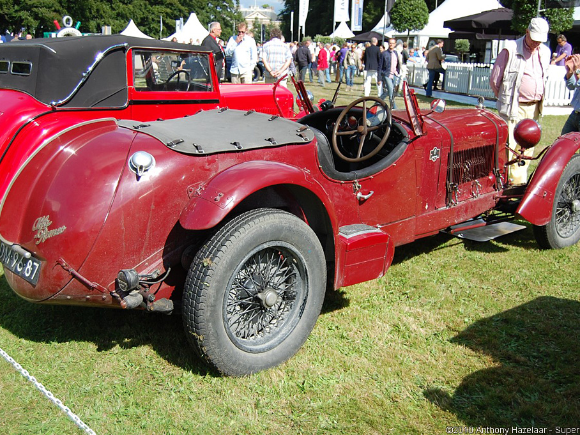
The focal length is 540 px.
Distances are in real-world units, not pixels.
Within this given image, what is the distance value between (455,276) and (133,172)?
2.79m

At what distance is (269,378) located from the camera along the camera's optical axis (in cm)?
296

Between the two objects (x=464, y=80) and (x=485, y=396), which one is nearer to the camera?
(x=485, y=396)

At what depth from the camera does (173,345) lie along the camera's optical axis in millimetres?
3251

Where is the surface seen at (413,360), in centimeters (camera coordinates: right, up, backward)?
(74, -85, -322)

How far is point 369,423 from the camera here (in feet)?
8.75

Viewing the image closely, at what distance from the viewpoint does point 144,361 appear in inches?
122

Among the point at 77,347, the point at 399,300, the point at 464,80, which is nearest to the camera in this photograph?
the point at 77,347

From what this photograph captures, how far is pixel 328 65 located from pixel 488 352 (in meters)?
20.3

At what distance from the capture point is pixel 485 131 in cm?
477

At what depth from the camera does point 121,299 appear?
2680 mm

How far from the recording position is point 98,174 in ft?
8.92

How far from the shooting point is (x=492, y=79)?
6328 mm

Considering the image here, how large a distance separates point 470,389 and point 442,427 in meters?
0.40

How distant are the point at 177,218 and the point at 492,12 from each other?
1908cm

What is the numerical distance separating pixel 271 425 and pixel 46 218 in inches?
59.7

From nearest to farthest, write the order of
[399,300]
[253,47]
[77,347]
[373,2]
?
[77,347] → [399,300] → [253,47] → [373,2]

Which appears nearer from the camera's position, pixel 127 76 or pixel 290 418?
pixel 290 418

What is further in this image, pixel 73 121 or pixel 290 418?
pixel 73 121

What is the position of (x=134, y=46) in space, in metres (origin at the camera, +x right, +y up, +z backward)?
(-1.70, 1.88, -5.89)

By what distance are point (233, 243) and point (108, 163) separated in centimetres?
77

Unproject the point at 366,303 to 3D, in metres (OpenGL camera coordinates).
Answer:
(0.56, -0.62, -3.92)

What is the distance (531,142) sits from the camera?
4.77 meters
